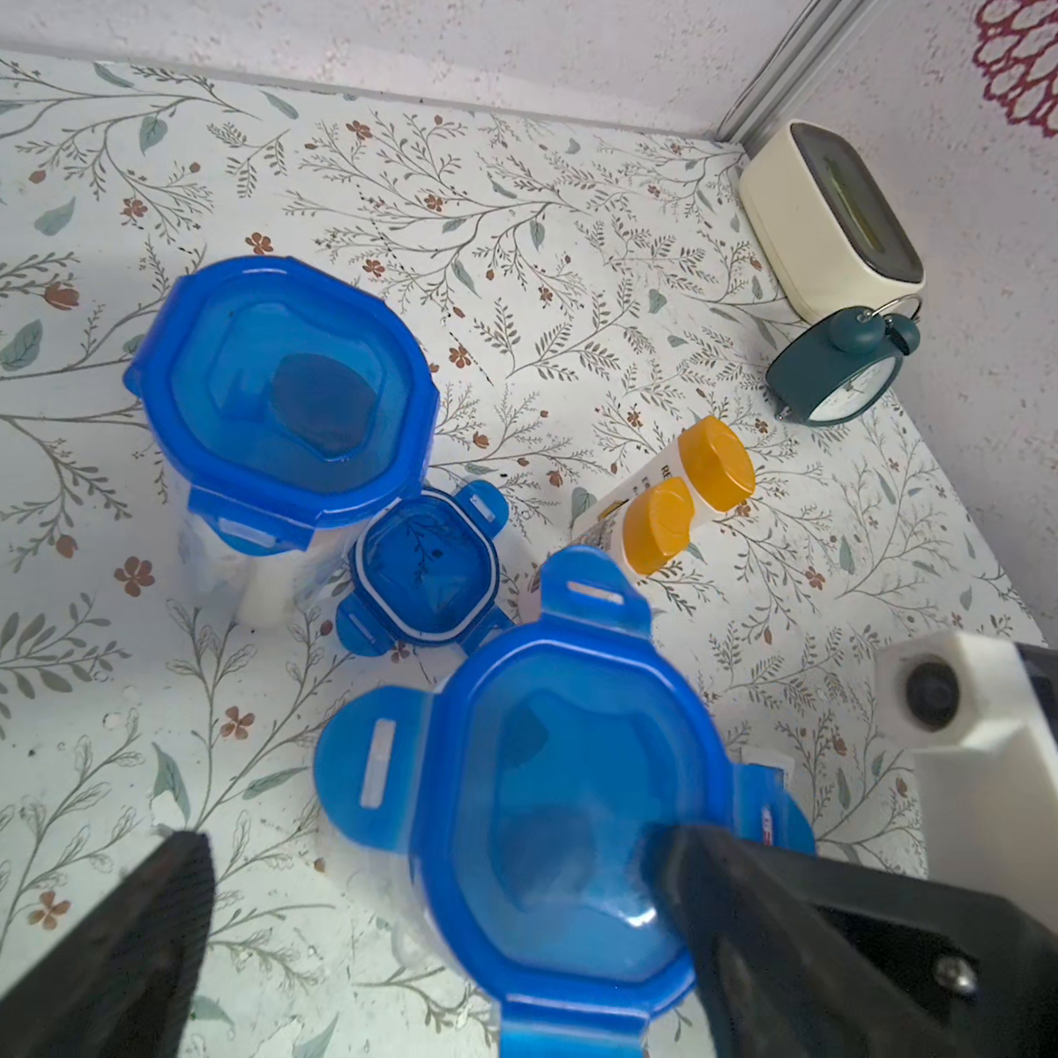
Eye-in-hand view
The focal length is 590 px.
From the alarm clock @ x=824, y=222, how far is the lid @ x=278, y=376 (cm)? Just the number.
59.3
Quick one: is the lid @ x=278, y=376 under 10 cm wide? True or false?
true
